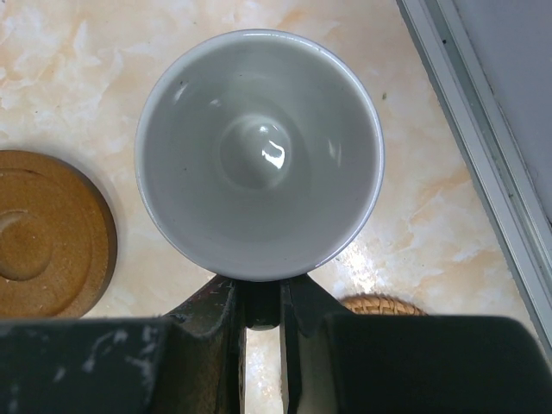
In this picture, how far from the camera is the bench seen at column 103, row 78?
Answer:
Its depth is about 196mm.
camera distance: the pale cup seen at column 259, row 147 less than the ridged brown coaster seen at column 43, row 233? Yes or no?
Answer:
Yes
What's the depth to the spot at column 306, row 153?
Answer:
The camera is 133mm from the spot at column 306, row 153.
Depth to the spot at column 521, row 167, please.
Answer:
Maybe 242mm.
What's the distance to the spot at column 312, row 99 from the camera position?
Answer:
It's 117mm away.
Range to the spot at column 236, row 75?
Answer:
I'd estimate 113mm.
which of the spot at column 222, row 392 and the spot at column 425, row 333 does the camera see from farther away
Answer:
The spot at column 222, row 392.
